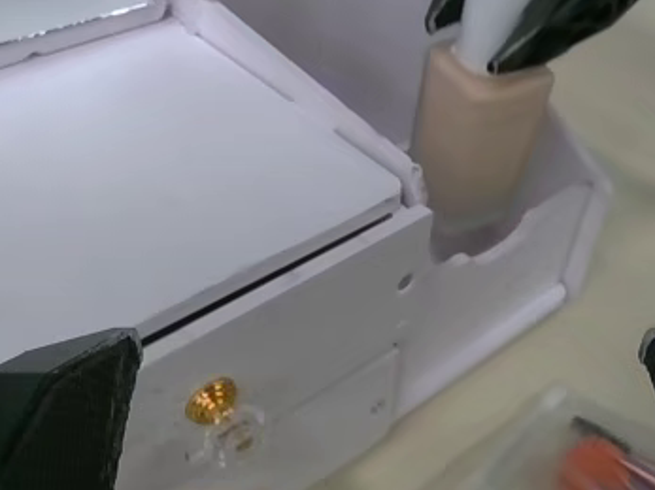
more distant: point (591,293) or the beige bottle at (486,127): point (591,293)
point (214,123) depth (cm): 22.5
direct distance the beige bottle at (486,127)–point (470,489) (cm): 12.9
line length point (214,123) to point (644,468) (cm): 19.5
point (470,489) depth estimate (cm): 26.6
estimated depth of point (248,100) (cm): 23.3
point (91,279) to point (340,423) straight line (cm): 10.6
